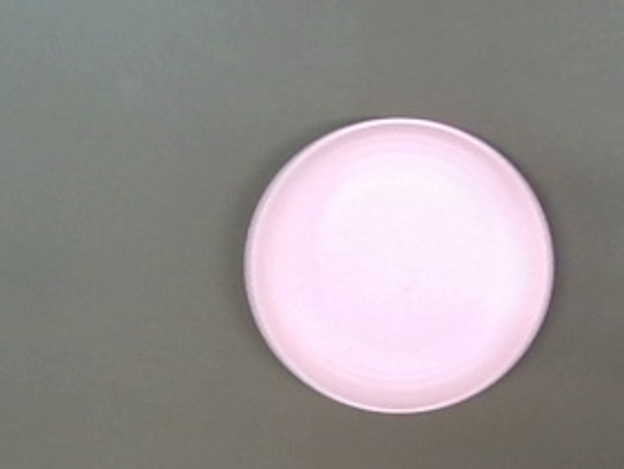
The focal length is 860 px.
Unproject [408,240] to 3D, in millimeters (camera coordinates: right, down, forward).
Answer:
(65, 4, 574)

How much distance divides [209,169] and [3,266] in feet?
0.51

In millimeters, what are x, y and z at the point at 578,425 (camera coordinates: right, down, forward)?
(193, 139, 595)

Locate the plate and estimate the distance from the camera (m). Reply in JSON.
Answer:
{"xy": [401, 262], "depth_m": 0.577}

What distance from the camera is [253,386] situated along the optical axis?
61.4 cm

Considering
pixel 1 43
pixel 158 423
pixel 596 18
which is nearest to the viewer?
pixel 596 18

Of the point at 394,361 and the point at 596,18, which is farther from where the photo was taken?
the point at 394,361

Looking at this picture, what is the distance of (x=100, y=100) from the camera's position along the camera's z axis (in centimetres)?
58.6

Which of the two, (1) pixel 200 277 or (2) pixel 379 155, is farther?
(1) pixel 200 277

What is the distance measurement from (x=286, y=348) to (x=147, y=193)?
136 mm

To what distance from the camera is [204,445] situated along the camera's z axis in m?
0.63

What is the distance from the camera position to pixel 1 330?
2.047 feet

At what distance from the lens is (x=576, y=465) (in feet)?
1.97

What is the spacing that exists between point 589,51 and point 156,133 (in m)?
0.28

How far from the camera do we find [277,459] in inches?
24.53

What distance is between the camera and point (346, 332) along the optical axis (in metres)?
0.59

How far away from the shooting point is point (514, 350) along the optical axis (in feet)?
1.85

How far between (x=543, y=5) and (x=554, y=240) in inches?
5.99
